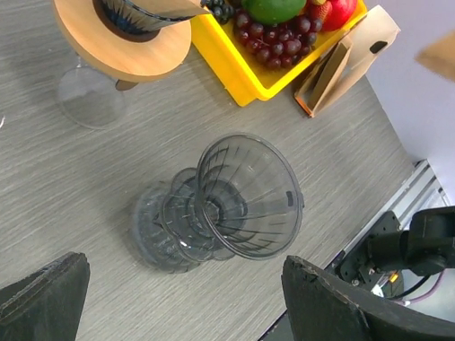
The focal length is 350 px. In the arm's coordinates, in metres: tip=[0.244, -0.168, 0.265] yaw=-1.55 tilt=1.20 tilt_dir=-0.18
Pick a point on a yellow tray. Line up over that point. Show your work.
Yellow tray: at (248, 81)
Where the gripper would land: (75, 293)
Gap right in the image ≈ 0.190 m
Gap up in the image ≈ 0.278 m
Image right, in the arm's axes = (cos(yaw), sin(yaw)) = (cos(-1.55), sin(-1.55)) = (0.021, -1.000)
Image up, in the arm's axes = (-sin(yaw), cos(yaw)) = (1.000, 0.021)
Move = gap right · image right + gap up · image up = 0.190 · (0.021, -1.000) + 0.278 · (1.000, 0.021) = (0.282, -0.184) m
Goal = tip + move = (0.244, -0.168) + (0.282, -0.184) = (0.526, -0.352) m
Distance to move = √(0.282² + (-0.184)²) = 0.337 m
Lined up to begin with (within 0.02 m)? 0.337 ≥ 0.02, so no
